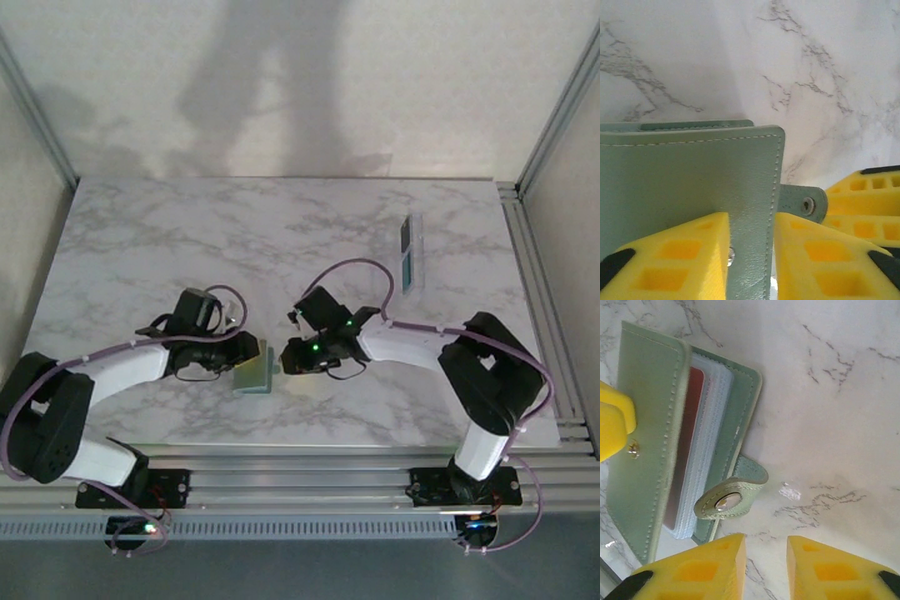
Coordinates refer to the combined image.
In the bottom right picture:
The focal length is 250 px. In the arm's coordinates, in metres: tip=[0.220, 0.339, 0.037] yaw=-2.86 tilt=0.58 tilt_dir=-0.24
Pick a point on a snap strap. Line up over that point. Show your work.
Snap strap: at (730, 499)
Going straight down, the gripper lands at: (794, 521)
Offset right in the image ≈ -0.019 m
Offset up in the image ≈ 0.015 m
Image right, in the arm's axes = (cos(yaw), sin(yaw)) = (cos(-2.86), sin(-2.86)) = (-0.961, -0.278)
Image up, in the arm's axes = (-sin(yaw), cos(yaw)) = (0.278, -0.961)
Move = offset right × image right + offset up × image up = -0.019 × (-0.961, -0.278) + 0.015 × (0.278, -0.961) = (0.022, -0.009) m
Target = tip + move = (0.220, 0.339) + (0.022, -0.009) = (0.242, 0.330) m
Length of the move = √(0.022² + (-0.009)²) = 0.024 m
Already lined up (within 0.02 m)? 0.024 ≥ 0.02, so no
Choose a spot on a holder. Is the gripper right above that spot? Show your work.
Holder: at (647, 444)
Going straight down, the gripper lands at: (794, 521)
Offset right in the image ≈ -0.053 m
Offset up in the image ≈ 0.037 m
Image right, in the arm's axes = (cos(yaw), sin(yaw)) = (cos(-2.86), sin(-2.86)) = (-0.961, -0.278)
Image up, in the arm's axes = (-sin(yaw), cos(yaw)) = (0.278, -0.961)
Move = offset right × image right + offset up × image up = -0.053 × (-0.961, -0.278) + 0.037 × (0.278, -0.961) = (0.061, -0.021) m
Target = tip + move = (0.220, 0.339) + (0.061, -0.021) = (0.281, 0.318) m
Length of the move = √(0.061² + (-0.021)²) = 0.065 m
Lined up (within 0.02 m)? 0.065 ≥ 0.02, so no
